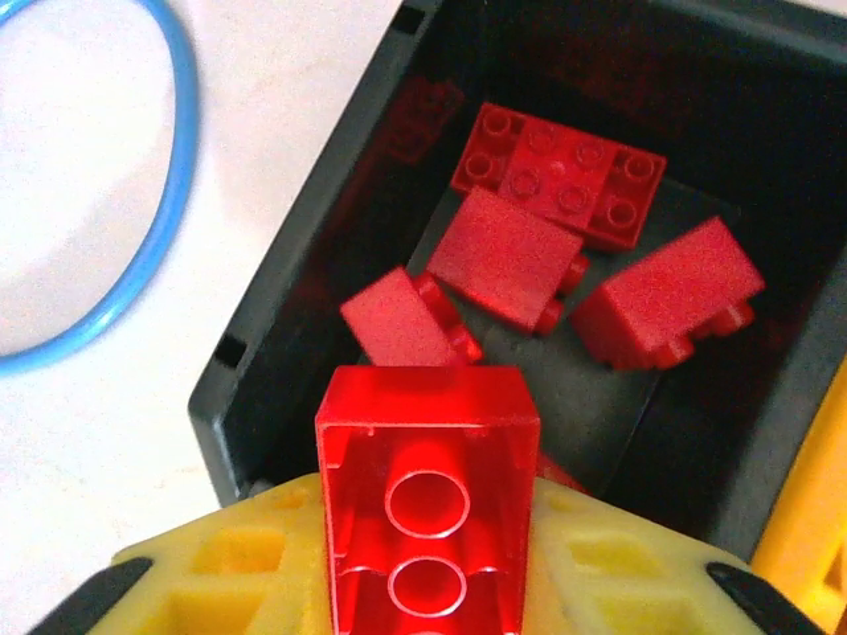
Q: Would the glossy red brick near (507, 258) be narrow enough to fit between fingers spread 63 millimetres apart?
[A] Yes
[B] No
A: A
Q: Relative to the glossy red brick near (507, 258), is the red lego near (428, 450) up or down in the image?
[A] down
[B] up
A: A
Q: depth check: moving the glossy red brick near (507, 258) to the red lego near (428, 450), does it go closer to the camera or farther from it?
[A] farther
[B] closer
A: B
